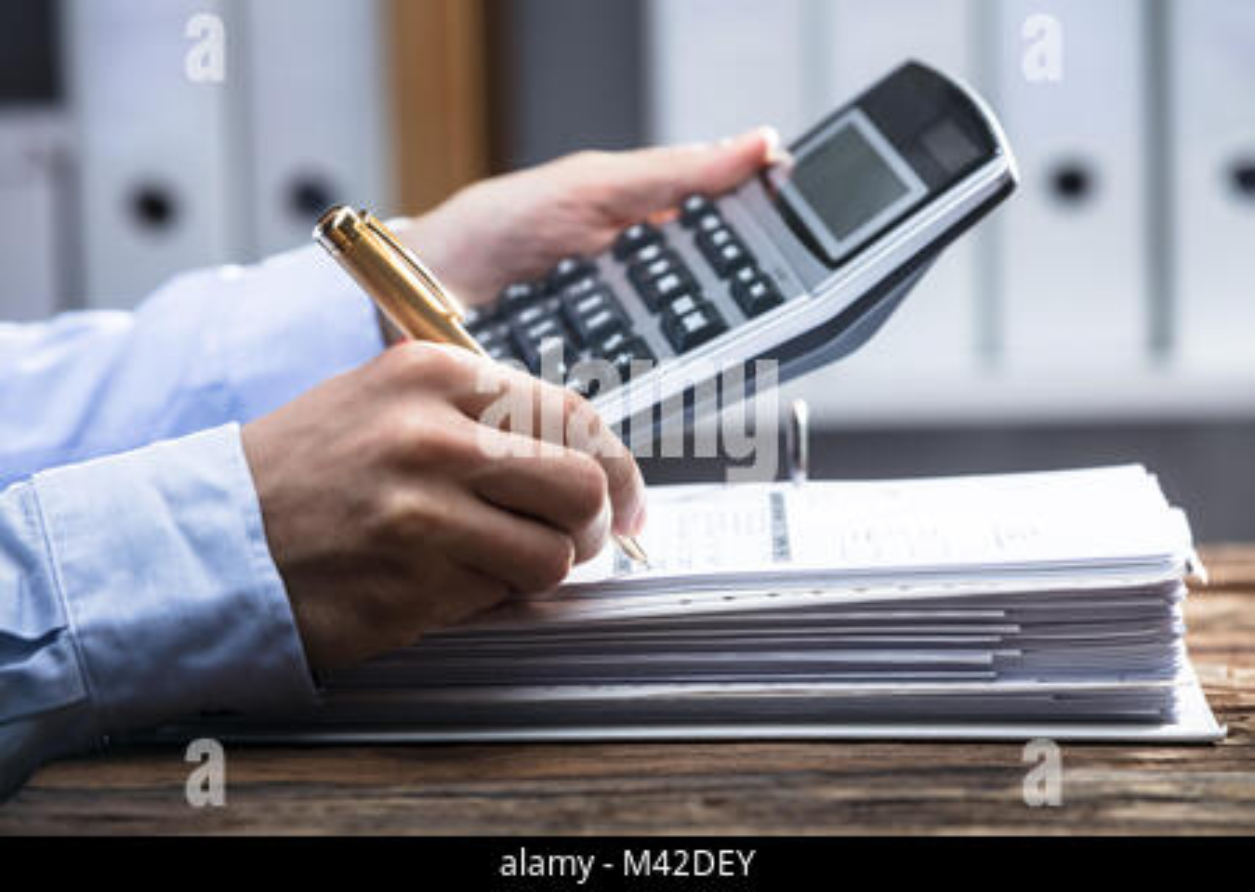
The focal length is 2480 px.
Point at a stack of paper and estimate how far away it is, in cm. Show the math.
Position in the image: (829, 628)
Edge pixels: (235, 728), (1181, 586)
Span in the image = sqrt((1181 - 235)**2 + (728 - 586)**2) = 957 px
Real span ~ 24.7 cm
Distance = focal length * real span / span in the image = 2480 * 24.7 / 957 = 64.0 cm
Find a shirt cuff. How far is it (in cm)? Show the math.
Position in the image: (171, 583)
Edge pixels: (115, 455), (227, 709)
Span in the image = sqrt((227 - 115)**2 + (709 - 455)**2) = 278 px
Real span ~ 7.0 cm
Distance = focal length * real span / span in the image = 2480 * 7.0 / 278 = 62.4 cm
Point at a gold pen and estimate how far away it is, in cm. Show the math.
Position in the image: (405, 291)
Edge pixels: (330, 210), (648, 561)
Span in the image = sqrt((648 - 330)**2 + (561 - 210)**2) = 474 px
Real span ~ 12.7 cm
Distance = focal length * real span / span in the image = 2480 * 12.7 / 474 = 66.4 cm
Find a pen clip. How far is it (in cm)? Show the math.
Position in the image: (416, 268)
Edge pixels: (363, 213), (461, 319)
Span in the image = sqrt((461 - 363)**2 + (319 - 213)**2) = 144 px
Real span ~ 3.9 cm
Distance = focal length * real span / span in the image = 2480 * 3.9 / 144 = 67.2 cm
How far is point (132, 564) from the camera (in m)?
0.630
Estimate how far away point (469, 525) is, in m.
0.627
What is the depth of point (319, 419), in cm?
64.1
